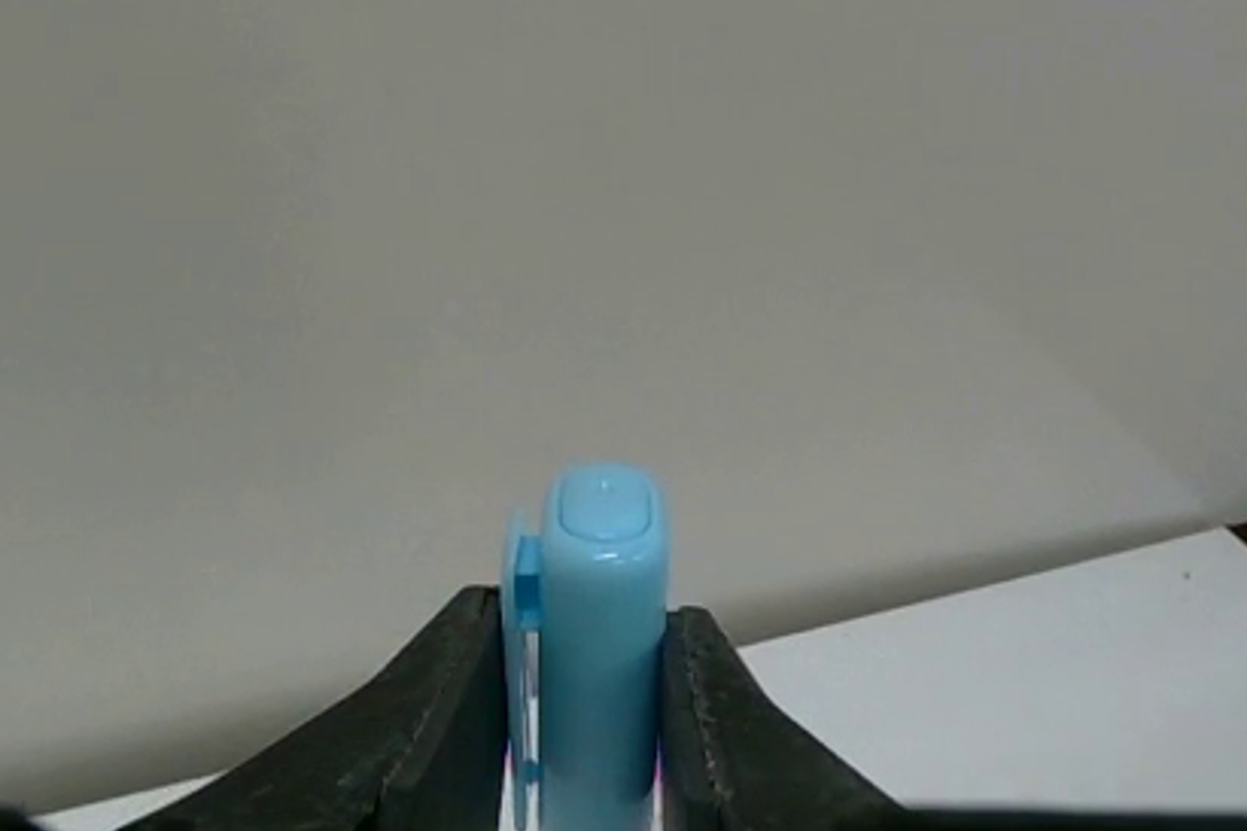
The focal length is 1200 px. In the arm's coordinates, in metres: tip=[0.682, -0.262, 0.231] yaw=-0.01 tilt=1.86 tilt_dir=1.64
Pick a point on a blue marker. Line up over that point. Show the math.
Blue marker: pixel (585, 585)
Where the gripper would land: (581, 631)
Offset right in the picture ≈ -0.004 m
Offset up in the picture ≈ -0.016 m, after correcting for the viewing angle (in raw pixels, the point is above the landing spot)
Picture right, in the arm's axes = (cos(yaw), sin(yaw)) = (cos(-0.01), sin(-0.01)) = (1.000, -0.010)
Picture up, in the arm's axes = (-sin(yaw), cos(yaw)) = (0.010, 1.000)
Move = offset right · picture right + offset up · picture up = -0.004 · (1.000, -0.010) + (-0.016) · (0.010, 1.000) = (-0.004, -0.016) m
Goal = tip + move = (0.682, -0.262) + (-0.004, -0.016) = (0.678, -0.278) m
Length of the move = √((-0.004)² + (-0.016)²) = 0.016 m
Lined up before moving (within 0.02 m)? 0.016 < 0.02, so yes
